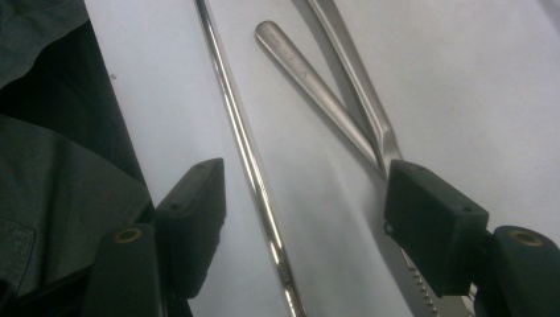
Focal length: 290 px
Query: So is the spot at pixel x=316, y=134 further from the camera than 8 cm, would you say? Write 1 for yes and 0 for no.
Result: 1
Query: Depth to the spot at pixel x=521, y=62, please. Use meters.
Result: That's 0.147 m.
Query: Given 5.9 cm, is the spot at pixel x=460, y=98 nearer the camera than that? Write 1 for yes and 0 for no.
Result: 0
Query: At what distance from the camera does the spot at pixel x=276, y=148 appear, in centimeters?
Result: It's 14.0 cm away.
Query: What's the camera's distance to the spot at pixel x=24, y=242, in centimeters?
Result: Looks like 17.9 cm.
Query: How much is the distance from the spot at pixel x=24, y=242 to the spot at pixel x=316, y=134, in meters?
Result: Roughly 0.194 m in a straight line.
